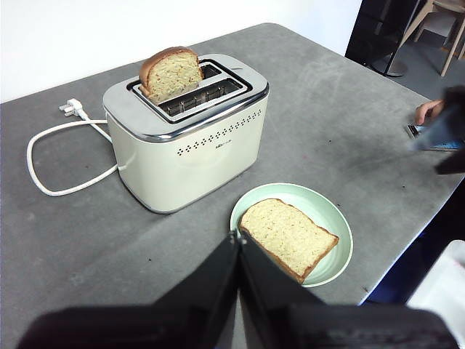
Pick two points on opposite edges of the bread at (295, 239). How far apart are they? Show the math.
Actual size ≈ 13.5 cm
Edge pixels: (256, 204), (319, 260)
Size in pixels = √((319 − 256)² + (260 − 204)²) = 84 px
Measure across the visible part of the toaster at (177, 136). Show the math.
Actual size ≈ 25.7 cm
Edge pixels: (115, 156), (265, 109)
Size in pixels = √((265 − 115)² + (156 − 109)²) = 157 px
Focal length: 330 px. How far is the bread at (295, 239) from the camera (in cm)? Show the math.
Depth = focal length × actual size / size in pixels = 330 × 13.5 / 84 = 53.0 cm
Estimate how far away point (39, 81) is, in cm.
76.1
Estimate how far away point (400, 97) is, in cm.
89.3
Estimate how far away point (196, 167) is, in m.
0.507
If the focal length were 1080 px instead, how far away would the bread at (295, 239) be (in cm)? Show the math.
Depth = focal length × actual size / size in pixels = 1080 × 13.5 / 84 = 173.6 cm
